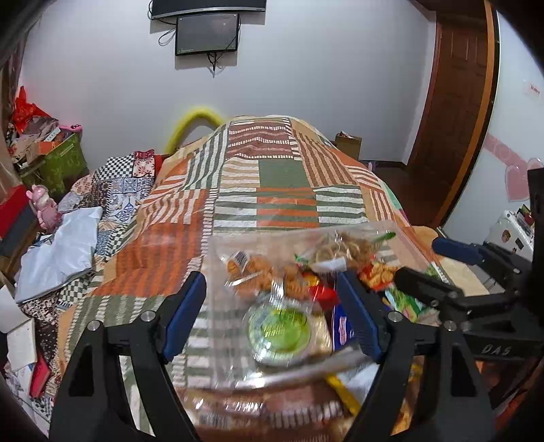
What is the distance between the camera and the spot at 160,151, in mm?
~1344 millimeters.
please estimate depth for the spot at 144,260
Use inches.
~11.8 inches.
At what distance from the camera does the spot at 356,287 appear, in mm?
~94 millimeters.
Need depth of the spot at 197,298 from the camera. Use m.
~0.097 meters.
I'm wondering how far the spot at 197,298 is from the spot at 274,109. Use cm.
~155.4 centimeters.
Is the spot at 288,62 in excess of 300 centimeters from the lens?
No.
